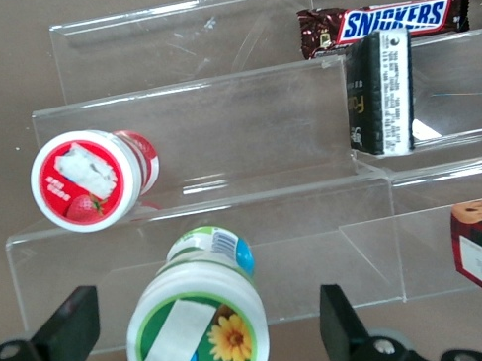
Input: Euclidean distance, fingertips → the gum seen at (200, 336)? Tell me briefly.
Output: The fingertips are 2 cm from the gum seen at (200, 336).
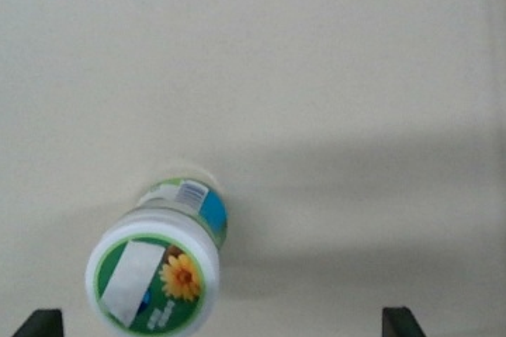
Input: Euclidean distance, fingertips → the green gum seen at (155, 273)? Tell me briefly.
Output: The fingertips are 8 cm from the green gum seen at (155, 273).
